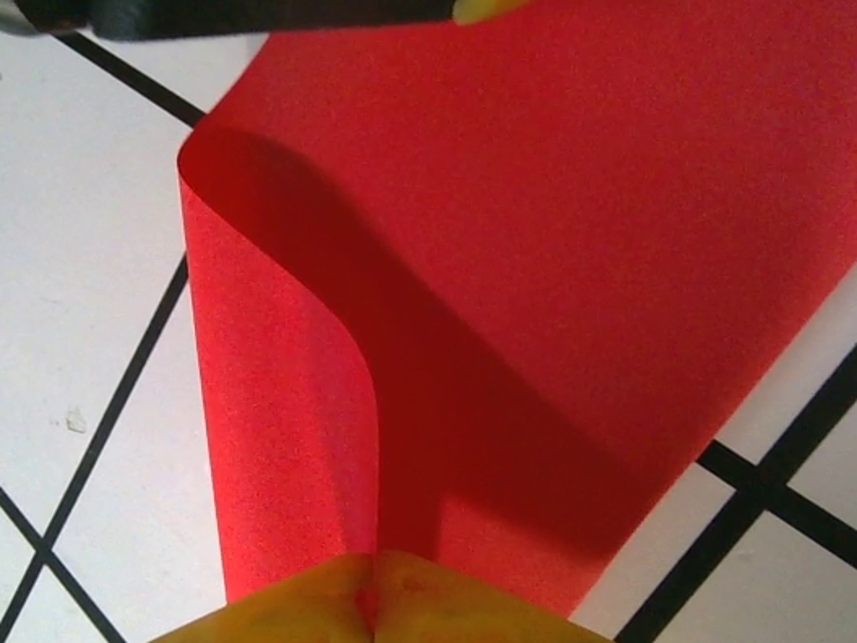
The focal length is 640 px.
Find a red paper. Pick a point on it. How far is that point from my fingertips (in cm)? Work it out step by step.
Where the fingertips would meet: pixel (370, 587), depth: about 9.3 cm
Red paper: pixel (507, 254), depth: about 9.4 cm
Ahead = object depth - fingertip depth = 9.4 - 9.3 = 0.1 cm
Right of the fingertips: about 2.0 cm
Down from the fingertips: about -4.9 cm
Straight-line distance = sqrt(ahead^2 + right^2 + down^2) = sqrt(0.1^2 + 2.0^2 + (-4.9)^2) = 5.3 cm
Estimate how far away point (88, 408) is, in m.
0.14
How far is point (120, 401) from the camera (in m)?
0.14
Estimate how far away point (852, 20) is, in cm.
7.6
